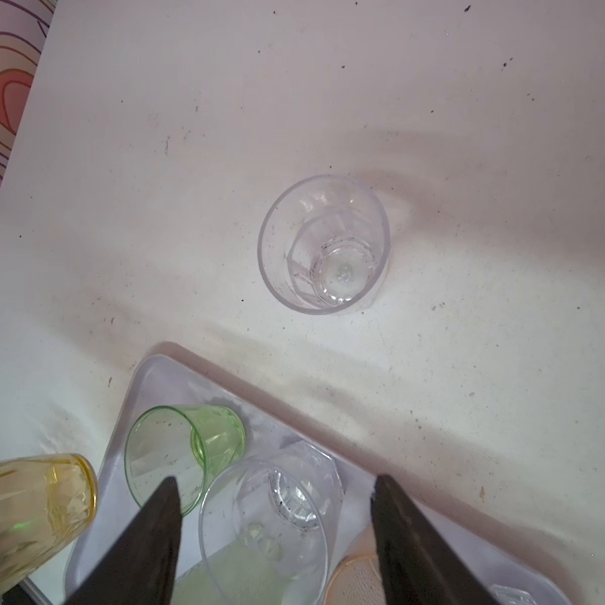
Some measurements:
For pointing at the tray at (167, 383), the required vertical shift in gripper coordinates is down.
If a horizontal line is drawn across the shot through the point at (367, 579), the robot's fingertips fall above it.
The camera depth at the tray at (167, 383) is 34.6 centimeters.
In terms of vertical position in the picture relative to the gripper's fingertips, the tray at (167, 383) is further up.
